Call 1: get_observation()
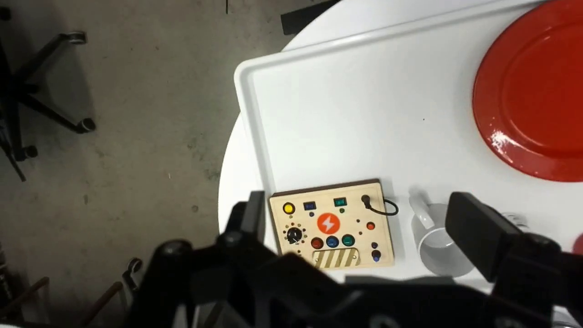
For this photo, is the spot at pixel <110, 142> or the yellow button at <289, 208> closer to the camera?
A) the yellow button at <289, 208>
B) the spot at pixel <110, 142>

A

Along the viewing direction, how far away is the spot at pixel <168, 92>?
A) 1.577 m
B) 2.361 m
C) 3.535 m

A

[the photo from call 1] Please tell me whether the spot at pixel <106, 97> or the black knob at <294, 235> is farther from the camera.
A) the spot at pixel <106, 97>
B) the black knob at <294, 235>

A

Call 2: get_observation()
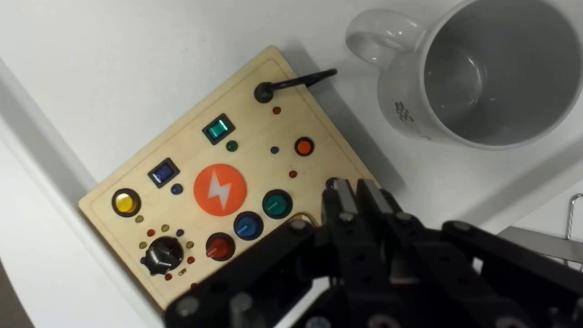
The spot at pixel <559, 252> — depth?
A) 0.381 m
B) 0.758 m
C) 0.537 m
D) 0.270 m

D

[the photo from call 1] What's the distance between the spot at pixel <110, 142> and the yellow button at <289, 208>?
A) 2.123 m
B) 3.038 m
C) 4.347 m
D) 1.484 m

D

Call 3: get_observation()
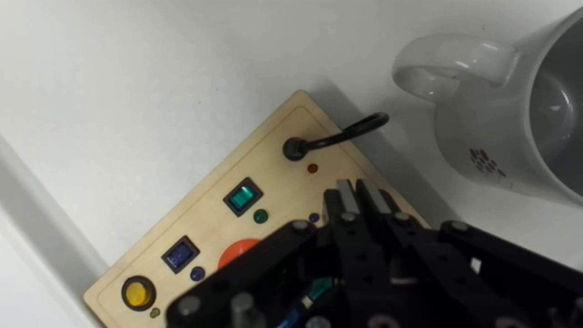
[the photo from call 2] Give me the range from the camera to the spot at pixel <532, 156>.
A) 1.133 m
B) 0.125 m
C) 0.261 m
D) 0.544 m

C

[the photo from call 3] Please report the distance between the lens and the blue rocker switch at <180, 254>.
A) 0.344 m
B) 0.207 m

B

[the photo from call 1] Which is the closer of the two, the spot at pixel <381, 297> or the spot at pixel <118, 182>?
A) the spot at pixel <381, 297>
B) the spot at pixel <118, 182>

A

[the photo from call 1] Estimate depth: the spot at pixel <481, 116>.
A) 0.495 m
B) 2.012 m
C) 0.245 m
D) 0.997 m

A

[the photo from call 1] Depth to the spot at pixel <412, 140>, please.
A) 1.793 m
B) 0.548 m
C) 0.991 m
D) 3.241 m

B

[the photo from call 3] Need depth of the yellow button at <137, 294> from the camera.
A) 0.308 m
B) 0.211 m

B

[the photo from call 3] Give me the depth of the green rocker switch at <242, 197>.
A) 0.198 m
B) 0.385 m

A

